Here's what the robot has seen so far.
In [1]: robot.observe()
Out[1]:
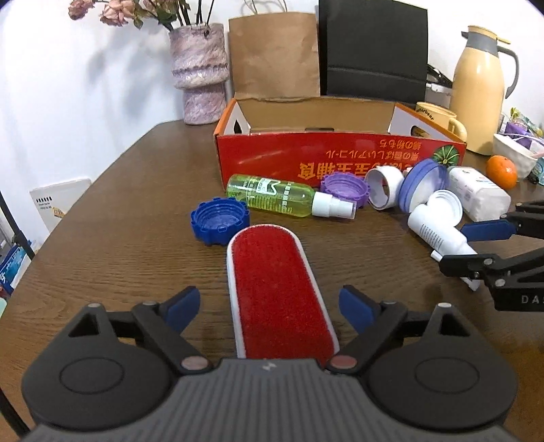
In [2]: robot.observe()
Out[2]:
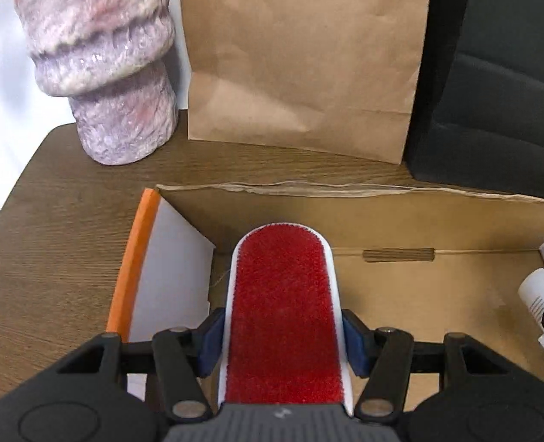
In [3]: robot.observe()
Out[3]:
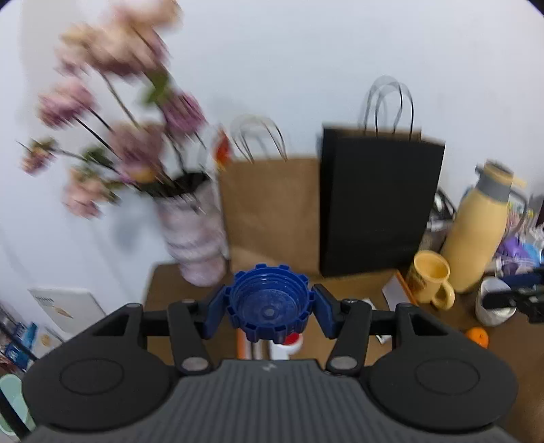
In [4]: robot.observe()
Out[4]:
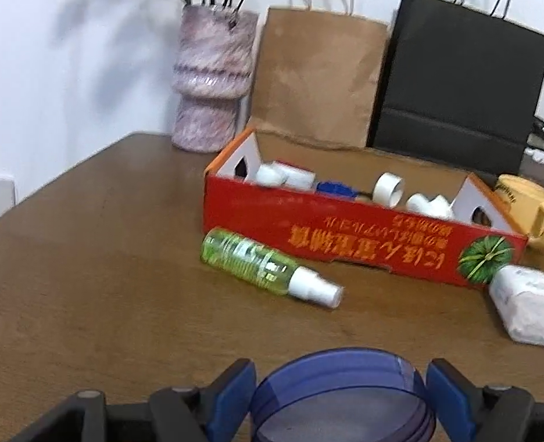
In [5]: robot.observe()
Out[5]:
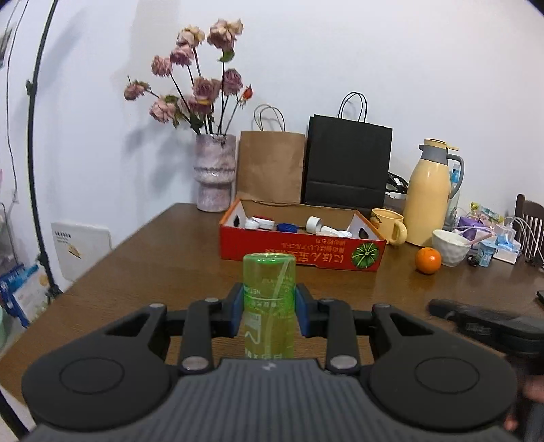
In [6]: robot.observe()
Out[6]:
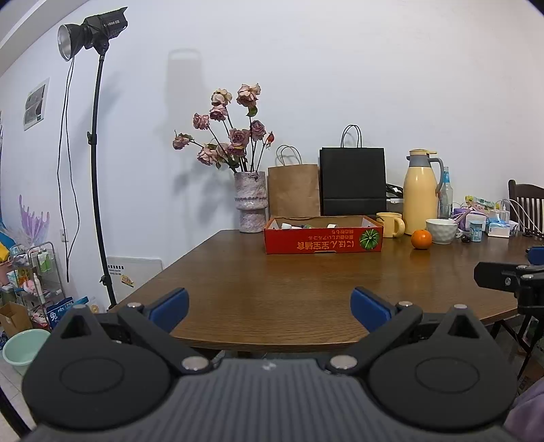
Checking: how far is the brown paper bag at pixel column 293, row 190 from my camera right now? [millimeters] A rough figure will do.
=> 1014
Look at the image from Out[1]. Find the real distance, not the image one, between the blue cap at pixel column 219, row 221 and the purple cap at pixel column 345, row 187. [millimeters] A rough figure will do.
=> 134
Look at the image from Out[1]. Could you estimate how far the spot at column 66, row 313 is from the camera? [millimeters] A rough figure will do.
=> 161
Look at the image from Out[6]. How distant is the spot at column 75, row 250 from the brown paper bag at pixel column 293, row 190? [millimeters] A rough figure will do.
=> 1414
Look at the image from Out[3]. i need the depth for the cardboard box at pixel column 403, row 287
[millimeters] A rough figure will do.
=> 463
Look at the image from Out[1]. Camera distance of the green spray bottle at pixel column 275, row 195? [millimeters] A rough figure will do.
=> 241
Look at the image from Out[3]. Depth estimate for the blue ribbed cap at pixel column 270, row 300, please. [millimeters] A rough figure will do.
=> 146
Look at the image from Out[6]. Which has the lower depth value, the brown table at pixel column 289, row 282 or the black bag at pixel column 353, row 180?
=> brown table
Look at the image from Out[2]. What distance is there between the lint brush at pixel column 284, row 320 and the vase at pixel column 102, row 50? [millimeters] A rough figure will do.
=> 223
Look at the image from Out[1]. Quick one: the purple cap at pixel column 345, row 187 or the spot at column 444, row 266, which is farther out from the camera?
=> purple cap at pixel column 345, row 187
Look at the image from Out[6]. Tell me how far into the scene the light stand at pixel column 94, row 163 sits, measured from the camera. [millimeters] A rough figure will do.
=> 804
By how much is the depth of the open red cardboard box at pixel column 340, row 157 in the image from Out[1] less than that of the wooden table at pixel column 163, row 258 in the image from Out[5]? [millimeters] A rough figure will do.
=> 202
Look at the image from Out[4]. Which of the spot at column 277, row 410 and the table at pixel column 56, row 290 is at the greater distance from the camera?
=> table at pixel column 56, row 290
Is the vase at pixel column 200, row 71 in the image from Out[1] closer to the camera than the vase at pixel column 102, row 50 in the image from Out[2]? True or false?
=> false
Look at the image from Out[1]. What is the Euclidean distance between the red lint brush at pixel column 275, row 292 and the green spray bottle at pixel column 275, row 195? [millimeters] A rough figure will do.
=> 117
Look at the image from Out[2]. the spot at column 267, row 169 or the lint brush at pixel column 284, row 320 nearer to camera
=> lint brush at pixel column 284, row 320
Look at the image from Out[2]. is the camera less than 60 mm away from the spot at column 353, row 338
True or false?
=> false
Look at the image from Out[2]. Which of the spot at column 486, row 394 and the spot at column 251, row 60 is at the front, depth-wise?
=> spot at column 486, row 394
